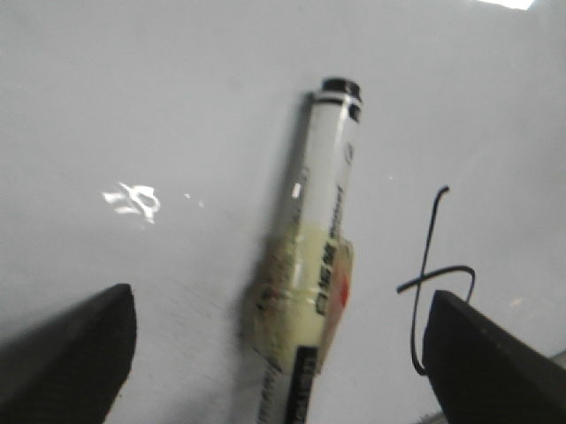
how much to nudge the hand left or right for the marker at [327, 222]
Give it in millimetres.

14mm right, more or less.

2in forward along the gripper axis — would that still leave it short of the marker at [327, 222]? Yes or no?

No.

